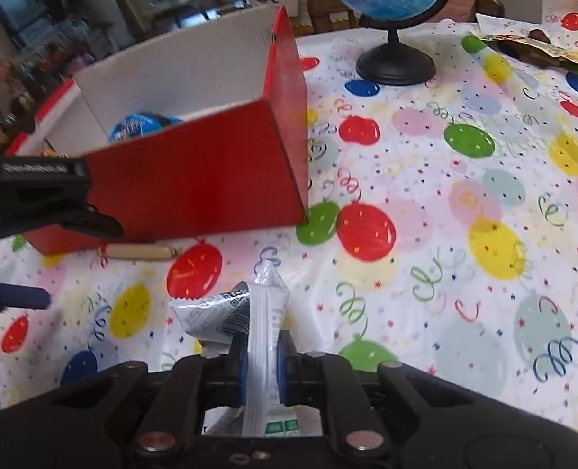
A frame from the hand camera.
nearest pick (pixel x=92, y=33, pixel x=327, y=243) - pixel x=327, y=243
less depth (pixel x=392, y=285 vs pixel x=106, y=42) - pixel x=392, y=285
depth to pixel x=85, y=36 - 302.0 cm
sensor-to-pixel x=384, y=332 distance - 18.8 cm
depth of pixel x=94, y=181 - 20.9 cm
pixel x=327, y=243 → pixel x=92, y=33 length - 437.5 cm
